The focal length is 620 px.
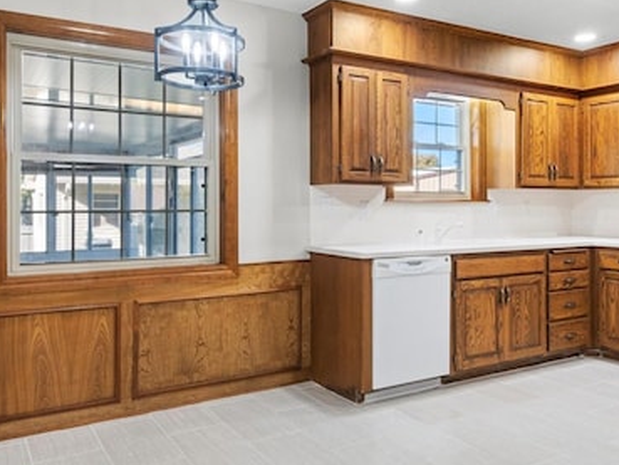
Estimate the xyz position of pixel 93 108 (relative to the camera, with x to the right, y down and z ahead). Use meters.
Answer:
(-1.29, -0.74, 3.73)

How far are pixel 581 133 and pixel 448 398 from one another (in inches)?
110

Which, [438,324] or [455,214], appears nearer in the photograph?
[438,324]

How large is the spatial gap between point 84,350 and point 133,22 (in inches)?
75.9

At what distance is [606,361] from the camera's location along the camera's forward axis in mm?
4774

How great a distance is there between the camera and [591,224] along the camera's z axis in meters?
5.65

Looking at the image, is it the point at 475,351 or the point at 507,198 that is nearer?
the point at 475,351

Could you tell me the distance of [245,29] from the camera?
4.08 metres

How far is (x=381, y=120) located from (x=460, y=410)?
1.94 metres

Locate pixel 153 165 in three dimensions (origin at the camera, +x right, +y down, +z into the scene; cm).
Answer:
(-97, -42, 390)

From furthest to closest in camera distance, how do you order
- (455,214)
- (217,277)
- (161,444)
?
1. (455,214)
2. (217,277)
3. (161,444)

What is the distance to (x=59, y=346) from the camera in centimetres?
354

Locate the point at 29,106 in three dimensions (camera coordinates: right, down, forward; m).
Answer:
(-1.60, -0.72, 3.57)

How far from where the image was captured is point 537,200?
556 cm

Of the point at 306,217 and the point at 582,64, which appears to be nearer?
the point at 306,217

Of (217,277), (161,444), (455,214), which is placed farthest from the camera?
(455,214)

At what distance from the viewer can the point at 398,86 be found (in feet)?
14.1

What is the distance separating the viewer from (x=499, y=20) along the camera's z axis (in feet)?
14.4

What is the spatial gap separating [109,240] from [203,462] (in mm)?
1478

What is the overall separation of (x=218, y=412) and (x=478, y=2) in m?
3.06

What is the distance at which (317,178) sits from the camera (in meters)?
4.27

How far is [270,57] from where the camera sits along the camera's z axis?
4.18 metres

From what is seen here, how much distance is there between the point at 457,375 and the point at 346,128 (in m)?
1.83
